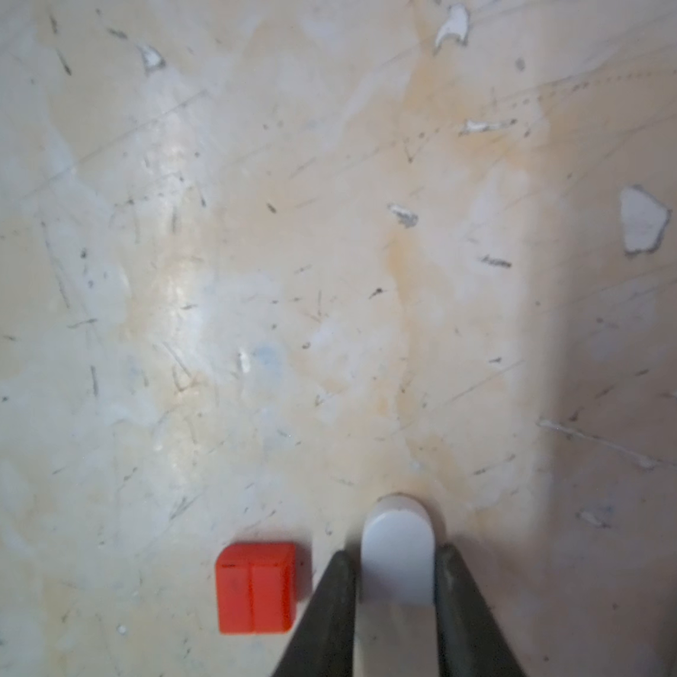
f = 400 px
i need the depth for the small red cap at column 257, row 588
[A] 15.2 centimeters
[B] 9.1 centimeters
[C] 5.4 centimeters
B
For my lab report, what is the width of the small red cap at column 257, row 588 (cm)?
1.8 centimeters.
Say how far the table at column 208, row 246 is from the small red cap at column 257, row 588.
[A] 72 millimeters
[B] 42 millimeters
A
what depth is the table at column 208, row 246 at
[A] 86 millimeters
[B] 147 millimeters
A
